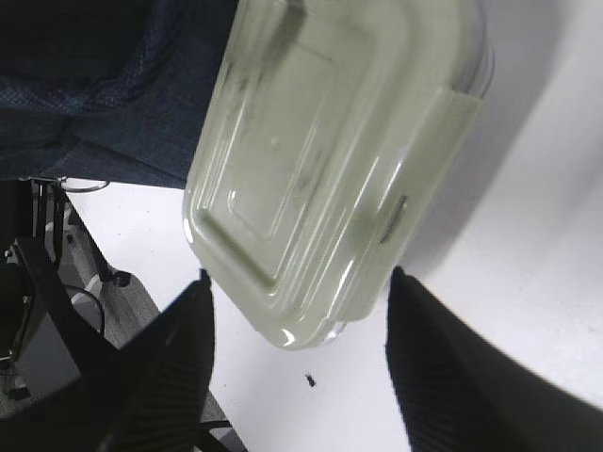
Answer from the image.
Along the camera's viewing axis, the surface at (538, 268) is 16.7 cm out.
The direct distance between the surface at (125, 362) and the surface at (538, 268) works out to 14.5 cm.
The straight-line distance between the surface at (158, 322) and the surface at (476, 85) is 10.6 cm.
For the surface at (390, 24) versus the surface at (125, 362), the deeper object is the surface at (390, 24).
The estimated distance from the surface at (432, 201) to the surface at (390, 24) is 8.3 cm.
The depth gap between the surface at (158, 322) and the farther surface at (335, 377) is 14.3 cm.
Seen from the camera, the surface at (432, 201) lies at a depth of 19.5 cm.
